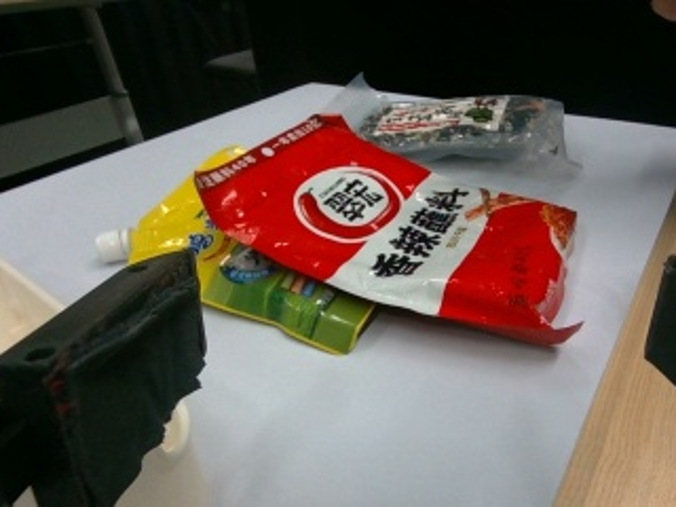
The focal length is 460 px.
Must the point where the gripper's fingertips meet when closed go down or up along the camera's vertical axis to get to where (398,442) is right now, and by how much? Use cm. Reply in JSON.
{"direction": "down", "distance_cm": 6.9}

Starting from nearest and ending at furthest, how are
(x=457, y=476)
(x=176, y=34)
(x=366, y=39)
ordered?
1. (x=457, y=476)
2. (x=366, y=39)
3. (x=176, y=34)

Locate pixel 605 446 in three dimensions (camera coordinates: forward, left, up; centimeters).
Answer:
(18.6, -11.5, -8.3)

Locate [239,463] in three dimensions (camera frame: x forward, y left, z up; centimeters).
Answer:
(18.6, 3.9, -8.4)

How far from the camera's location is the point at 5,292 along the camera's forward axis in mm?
245

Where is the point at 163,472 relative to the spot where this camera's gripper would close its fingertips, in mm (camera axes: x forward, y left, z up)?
(20, 69, -53)

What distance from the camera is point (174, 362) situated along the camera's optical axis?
0.081 meters

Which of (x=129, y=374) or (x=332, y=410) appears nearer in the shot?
(x=129, y=374)

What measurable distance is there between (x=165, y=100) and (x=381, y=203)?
2.301m

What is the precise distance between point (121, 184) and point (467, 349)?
35.2 centimetres

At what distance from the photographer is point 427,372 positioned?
0.212m

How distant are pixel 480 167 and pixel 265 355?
0.248 m

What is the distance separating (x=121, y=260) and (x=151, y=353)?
27.0 centimetres

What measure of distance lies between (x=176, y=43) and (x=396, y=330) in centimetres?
239.6

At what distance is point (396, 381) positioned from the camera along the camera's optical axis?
20.9 cm

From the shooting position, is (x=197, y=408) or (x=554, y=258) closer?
(x=197, y=408)

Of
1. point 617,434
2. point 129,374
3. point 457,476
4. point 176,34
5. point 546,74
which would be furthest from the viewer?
point 176,34

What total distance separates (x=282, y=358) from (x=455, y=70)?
1067 millimetres

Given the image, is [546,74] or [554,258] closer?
[554,258]

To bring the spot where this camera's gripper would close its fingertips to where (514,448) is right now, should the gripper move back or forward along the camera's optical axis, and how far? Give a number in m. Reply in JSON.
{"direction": "forward", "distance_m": 0.063}

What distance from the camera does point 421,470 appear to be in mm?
173

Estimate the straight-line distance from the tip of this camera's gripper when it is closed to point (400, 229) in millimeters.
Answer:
171

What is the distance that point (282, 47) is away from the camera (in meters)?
1.448

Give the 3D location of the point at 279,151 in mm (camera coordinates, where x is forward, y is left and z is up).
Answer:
(314, 38, 69)

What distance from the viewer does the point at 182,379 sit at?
8.4 cm

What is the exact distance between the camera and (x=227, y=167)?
28.3 cm

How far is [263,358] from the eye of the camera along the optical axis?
0.763 feet
